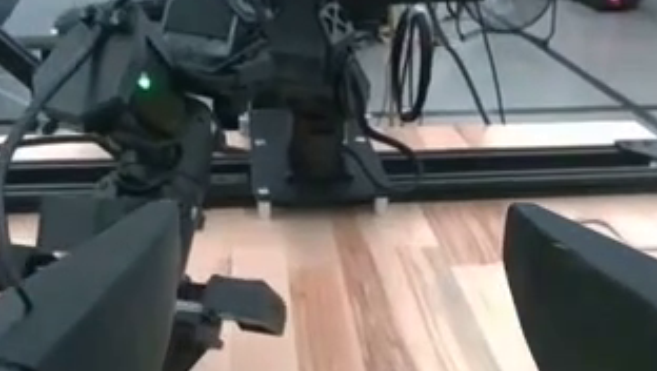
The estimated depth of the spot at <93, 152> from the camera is 72.8 cm.
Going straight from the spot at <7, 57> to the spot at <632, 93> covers 359.0 cm.
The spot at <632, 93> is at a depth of 362.8 cm.
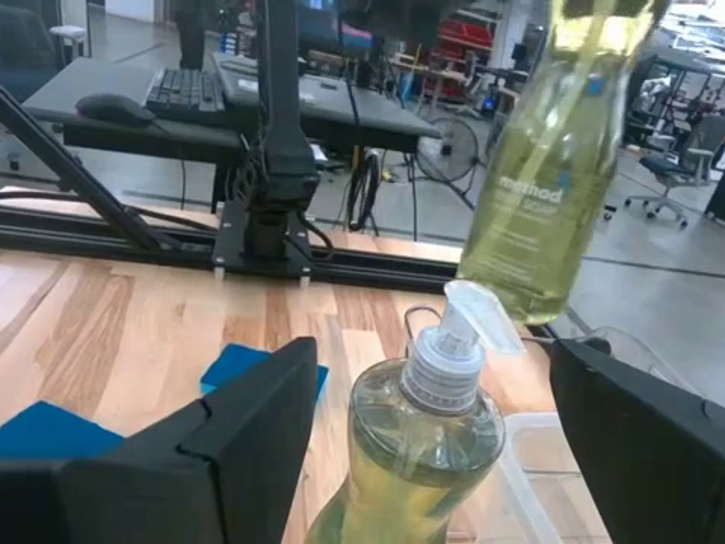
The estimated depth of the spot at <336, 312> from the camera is 62.6 cm.
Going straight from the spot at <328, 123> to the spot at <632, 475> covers 103.2 cm.
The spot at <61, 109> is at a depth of 90.2 cm.
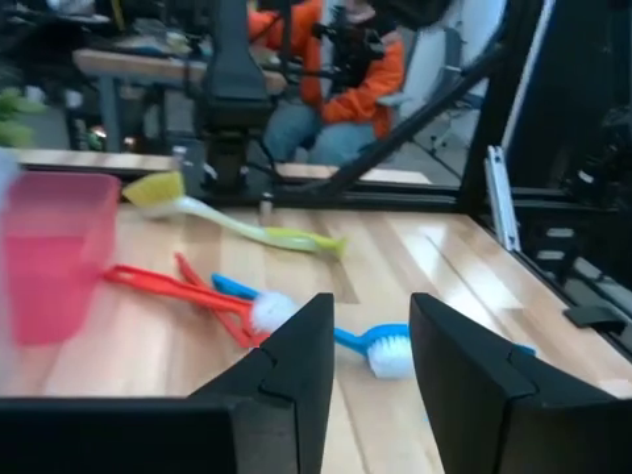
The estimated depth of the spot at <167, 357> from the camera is 31.6 cm.
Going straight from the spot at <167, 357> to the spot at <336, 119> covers 163.8 cm.
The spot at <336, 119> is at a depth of 183.0 cm.
